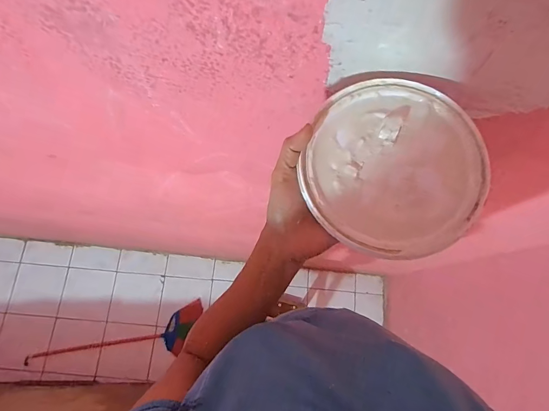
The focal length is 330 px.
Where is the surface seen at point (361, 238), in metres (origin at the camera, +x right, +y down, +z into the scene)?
(0.081, 0.031, 0.310)

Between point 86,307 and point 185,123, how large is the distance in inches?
86.50

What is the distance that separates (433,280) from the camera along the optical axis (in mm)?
1668

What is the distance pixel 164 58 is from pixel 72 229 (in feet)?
5.182

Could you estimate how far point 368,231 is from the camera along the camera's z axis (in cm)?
31.3

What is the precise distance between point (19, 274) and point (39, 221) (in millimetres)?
992

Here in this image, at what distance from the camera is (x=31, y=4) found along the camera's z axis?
1.039ft

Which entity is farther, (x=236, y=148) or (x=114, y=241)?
(x=114, y=241)

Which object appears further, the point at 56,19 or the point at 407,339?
the point at 407,339

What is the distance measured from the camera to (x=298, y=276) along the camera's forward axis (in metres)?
2.287

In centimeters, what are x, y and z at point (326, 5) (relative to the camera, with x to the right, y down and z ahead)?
(4.4, -16.9, 28.2)

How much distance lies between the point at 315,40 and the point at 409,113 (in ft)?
0.389

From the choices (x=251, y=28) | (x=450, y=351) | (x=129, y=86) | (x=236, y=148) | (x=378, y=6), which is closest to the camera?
(x=378, y=6)

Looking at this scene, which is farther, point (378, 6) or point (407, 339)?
point (407, 339)

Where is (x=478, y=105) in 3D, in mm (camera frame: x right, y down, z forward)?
(237, -116, 387)

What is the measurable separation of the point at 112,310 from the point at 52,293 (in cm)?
42.7

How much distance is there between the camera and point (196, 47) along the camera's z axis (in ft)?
1.155

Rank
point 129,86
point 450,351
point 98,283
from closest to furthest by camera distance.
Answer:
point 129,86, point 450,351, point 98,283

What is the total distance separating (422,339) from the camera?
1.686 m

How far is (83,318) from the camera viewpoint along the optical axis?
7.274 feet

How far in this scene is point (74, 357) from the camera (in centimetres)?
212.9

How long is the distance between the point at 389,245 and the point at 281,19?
230 mm

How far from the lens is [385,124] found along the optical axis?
1.102 feet
